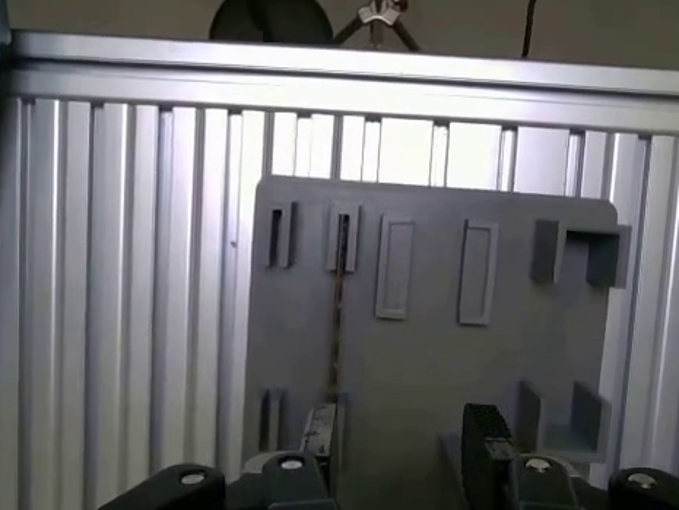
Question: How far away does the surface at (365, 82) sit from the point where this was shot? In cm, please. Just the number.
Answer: 33.2

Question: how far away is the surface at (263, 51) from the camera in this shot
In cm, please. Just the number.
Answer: 33.1

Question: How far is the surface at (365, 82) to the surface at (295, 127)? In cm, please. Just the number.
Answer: 4.8

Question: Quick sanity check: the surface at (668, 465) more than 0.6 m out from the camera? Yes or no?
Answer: no

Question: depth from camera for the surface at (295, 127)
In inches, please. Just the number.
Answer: 13.2

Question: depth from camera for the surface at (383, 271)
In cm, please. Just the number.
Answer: 32.2

